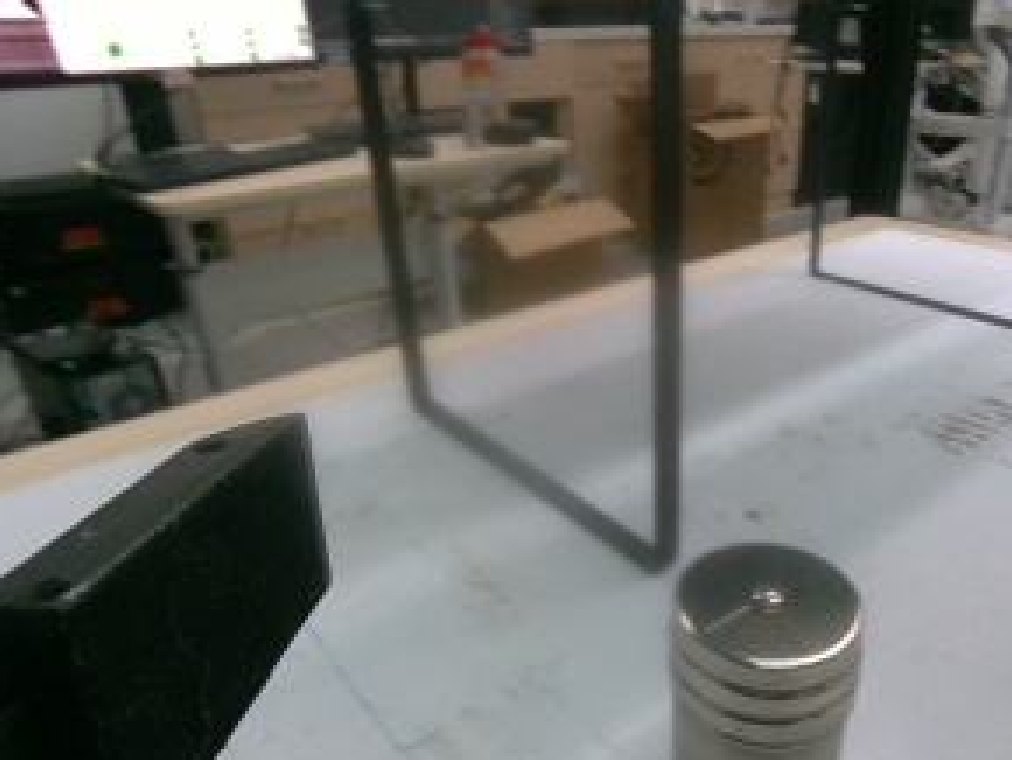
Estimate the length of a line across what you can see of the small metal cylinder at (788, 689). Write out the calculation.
Actual size ~ 3.7 cm
Endpoints: (672, 686), (854, 691)
Size in the image = sqrt((854 - 672)**2 + (691 - 686)**2) = 182 px
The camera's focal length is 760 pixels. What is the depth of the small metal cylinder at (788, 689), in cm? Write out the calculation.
Depth = focal length * actual size / size in the image = 760 * 3.7 / 182 = 15.5 cm
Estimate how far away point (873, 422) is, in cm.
39.9
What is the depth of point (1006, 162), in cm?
266.2
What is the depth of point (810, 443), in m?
0.380
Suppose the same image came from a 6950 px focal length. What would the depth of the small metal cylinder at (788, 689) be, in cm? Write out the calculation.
Depth = focal length * actual size / size in the image = 6950 * 3.7 / 182 = 141.3 cm
